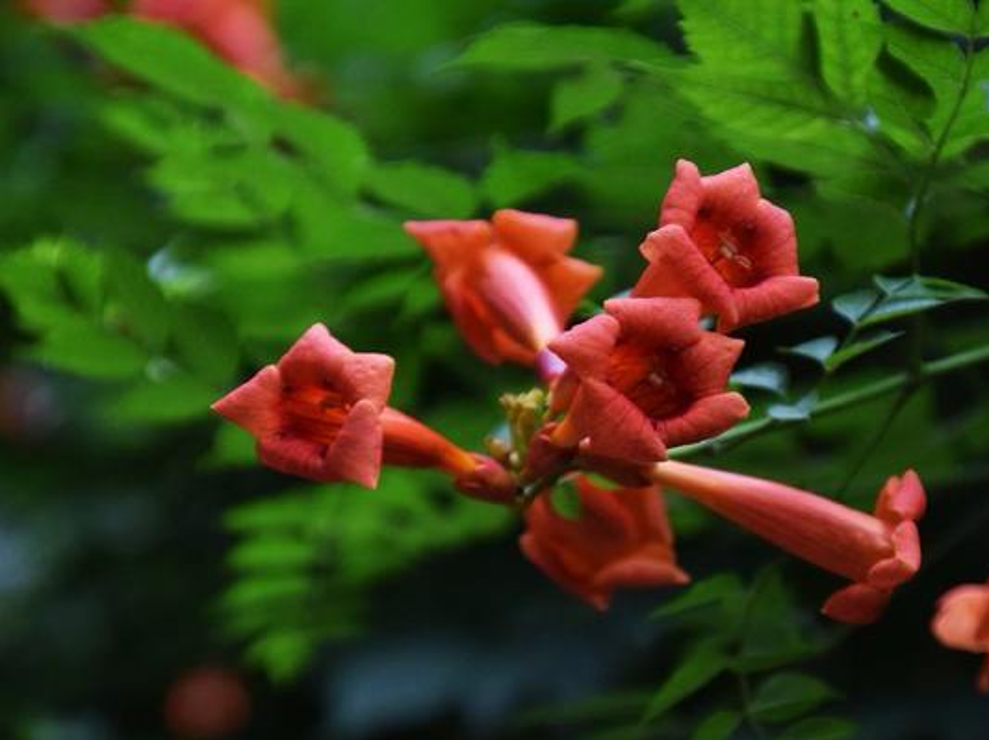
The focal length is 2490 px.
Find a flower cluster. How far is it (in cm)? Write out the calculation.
Location: (598, 395)
Endpoints: (219, 401), (915, 473)
Span in the image = √((915 - 219)² + (473 - 401)²) = 700 px
Actual span ≈ 17.1 cm
Distance from the camera = focal length × actual span / span in the image = 2490 × 17.1 / 700 = 60.8 cm
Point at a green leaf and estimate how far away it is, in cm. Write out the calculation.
Location: (557, 47)
Endpoints: (464, 49), (668, 49)
Span in the image = 668 - 464 = 204 px
Actual span ≈ 5.5 cm
Distance from the camera = focal length × actual span / span in the image = 2490 × 5.5 / 204 = 67.1 cm
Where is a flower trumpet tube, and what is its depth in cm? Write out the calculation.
Location: (346, 421)
Endpoints: (242, 384), (513, 488)
Span in the image = √((513 - 242)² + (488 - 384)²) = 290 px
Actual span ≈ 7.0 cm
Distance from the camera = focal length × actual span / span in the image = 2490 × 7.0 / 290 = 60.1 cm
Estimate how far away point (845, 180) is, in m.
0.640
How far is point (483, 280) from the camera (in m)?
0.681
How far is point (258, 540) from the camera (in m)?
0.858
